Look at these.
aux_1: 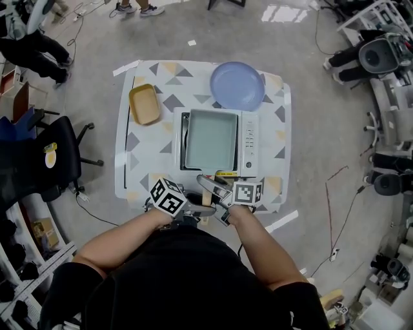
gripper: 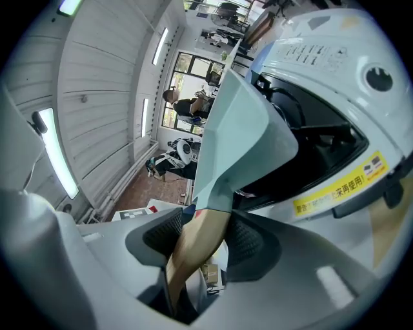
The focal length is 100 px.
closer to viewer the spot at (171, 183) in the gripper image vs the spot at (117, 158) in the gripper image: The spot at (117, 158) in the gripper image.
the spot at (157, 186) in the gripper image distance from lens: 2.89 m.
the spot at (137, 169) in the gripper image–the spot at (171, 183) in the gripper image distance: 1.25 m.
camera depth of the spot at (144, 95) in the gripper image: 2.54 m.
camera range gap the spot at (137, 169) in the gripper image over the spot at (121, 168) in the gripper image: 0.39 m.
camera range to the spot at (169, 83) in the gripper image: 3.19 m.
